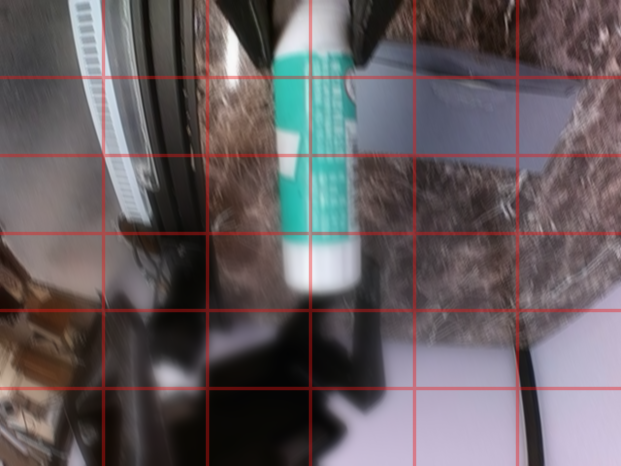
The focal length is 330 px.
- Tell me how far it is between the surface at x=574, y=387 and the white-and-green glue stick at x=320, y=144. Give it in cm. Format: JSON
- {"answer_cm": 79.0}
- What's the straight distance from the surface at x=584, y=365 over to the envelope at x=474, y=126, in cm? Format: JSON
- {"answer_cm": 61.8}
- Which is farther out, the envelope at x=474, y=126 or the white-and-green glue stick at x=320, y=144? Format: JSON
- {"answer": "envelope"}
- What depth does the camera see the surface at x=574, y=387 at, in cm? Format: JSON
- {"answer_cm": 51.6}
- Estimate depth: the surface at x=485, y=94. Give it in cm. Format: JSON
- {"answer_cm": 23.6}
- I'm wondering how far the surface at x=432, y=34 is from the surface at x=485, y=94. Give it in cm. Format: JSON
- {"answer_cm": 6.8}
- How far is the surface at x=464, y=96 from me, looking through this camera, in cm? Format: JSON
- {"answer_cm": 24.1}
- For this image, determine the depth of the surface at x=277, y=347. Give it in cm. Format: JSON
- {"answer_cm": 18.0}
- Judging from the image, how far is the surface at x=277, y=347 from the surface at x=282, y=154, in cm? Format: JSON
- {"answer_cm": 12.6}
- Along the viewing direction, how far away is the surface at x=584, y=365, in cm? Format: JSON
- {"answer_cm": 50.8}
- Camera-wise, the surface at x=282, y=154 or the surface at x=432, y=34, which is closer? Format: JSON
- {"answer": "surface at x=282, y=154"}
